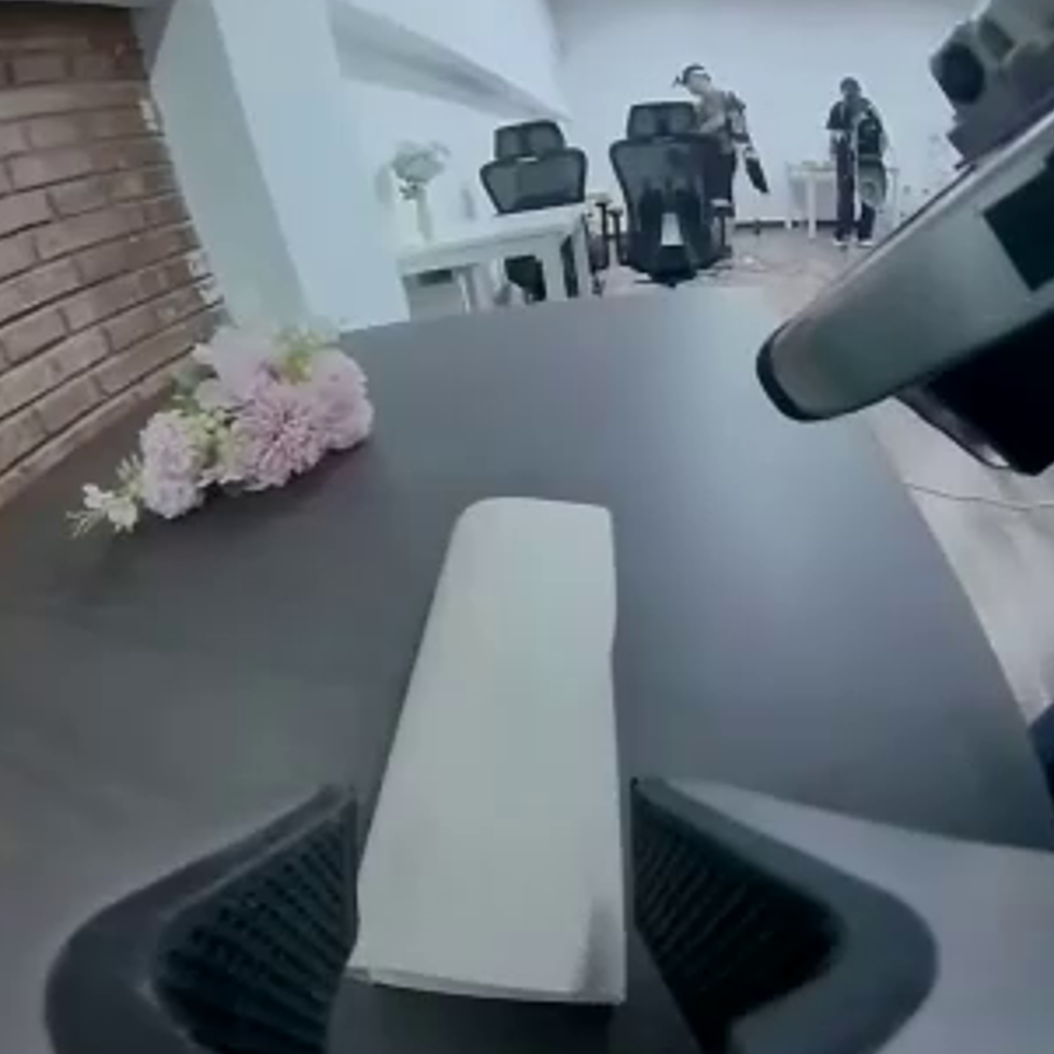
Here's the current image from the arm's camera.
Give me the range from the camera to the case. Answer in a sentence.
The range from the camera to the case is 139mm.
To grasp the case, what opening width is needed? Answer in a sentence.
The real-world width of the case is close to 59mm.
